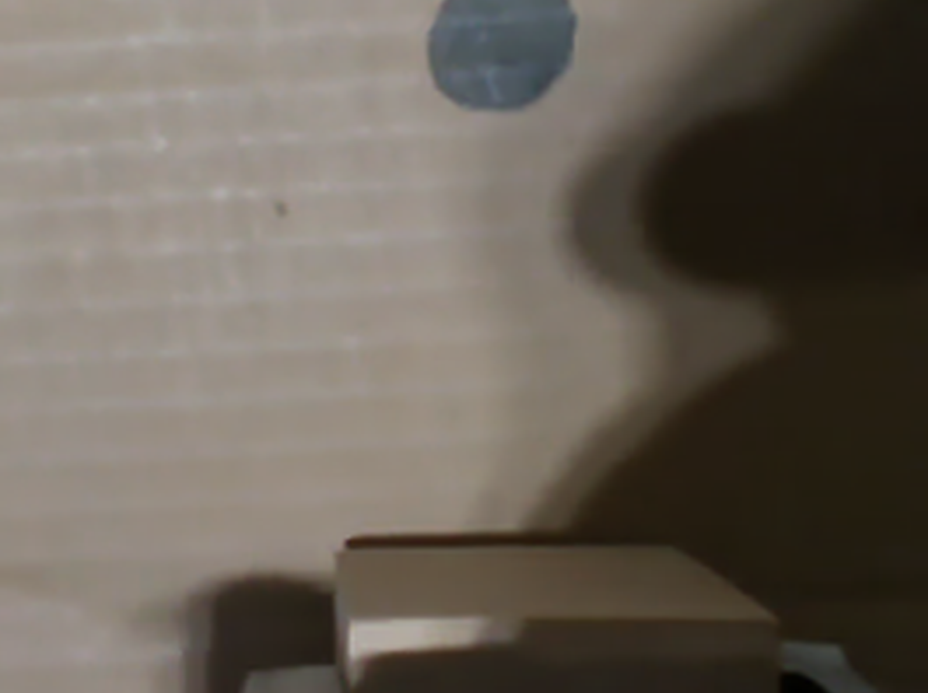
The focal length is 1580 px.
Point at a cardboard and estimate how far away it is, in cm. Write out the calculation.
Position in the image: (555, 663)
Opposite edges: (344, 675), (779, 675)
Size in the image = 779 − 344 = 435 px
Physical size ≈ 4.5 cm
Depth = focal length × physical size ÷ size in the image = 1580 × 4.5 ÷ 435 = 16.3 cm
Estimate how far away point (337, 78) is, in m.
0.239
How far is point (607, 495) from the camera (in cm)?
24.1
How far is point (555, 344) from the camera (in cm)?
24.0
